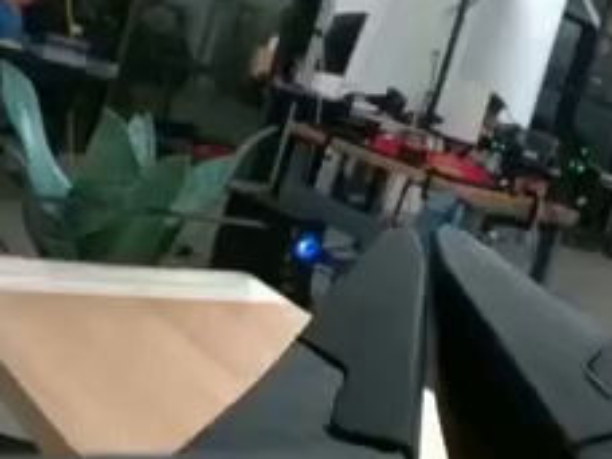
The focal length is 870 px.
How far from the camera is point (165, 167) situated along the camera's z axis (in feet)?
1.75

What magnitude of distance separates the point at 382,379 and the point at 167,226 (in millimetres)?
474

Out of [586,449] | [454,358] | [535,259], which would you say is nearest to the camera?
[586,449]

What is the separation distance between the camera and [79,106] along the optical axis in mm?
4091

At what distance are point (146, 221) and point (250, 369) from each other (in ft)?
0.59

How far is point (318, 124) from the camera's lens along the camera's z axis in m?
3.89

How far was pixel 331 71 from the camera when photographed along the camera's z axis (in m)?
4.07

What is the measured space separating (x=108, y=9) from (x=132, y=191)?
3.88m

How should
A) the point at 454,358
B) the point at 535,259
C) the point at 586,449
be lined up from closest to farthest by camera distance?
the point at 586,449 < the point at 454,358 < the point at 535,259

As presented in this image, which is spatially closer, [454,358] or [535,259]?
[454,358]

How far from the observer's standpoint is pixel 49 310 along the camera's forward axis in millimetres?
390

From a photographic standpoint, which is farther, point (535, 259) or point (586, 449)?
point (535, 259)

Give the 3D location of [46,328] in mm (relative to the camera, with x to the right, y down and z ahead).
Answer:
(-104, 39, 368)

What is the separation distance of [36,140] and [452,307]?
0.52m

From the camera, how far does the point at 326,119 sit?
3947mm

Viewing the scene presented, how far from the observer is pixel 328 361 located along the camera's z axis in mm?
74

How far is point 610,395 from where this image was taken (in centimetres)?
6.6

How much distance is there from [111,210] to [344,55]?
11.965 feet

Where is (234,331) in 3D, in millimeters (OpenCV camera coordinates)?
(-33, 47, 427)

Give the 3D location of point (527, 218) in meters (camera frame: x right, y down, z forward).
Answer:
(0.869, -0.045, 3.407)

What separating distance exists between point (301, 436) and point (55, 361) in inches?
11.56

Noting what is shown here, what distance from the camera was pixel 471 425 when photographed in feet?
0.28
